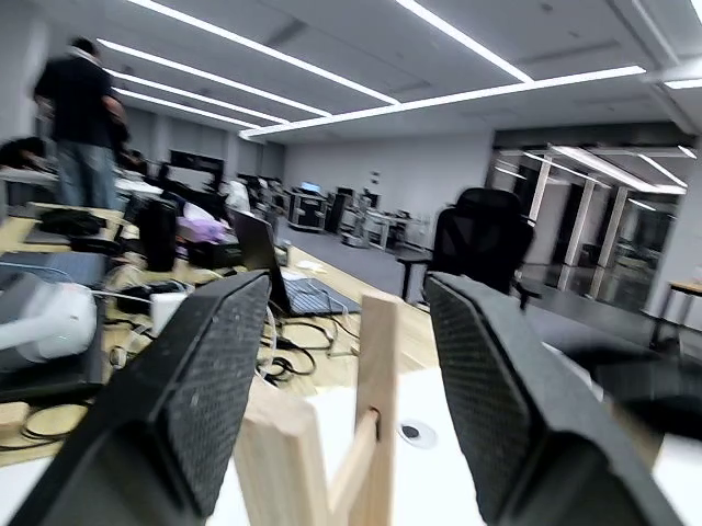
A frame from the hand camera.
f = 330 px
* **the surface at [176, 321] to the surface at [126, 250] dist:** 129.5 centimeters
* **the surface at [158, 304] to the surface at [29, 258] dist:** 68.7 centimeters
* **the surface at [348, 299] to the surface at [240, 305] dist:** 95.9 centimeters
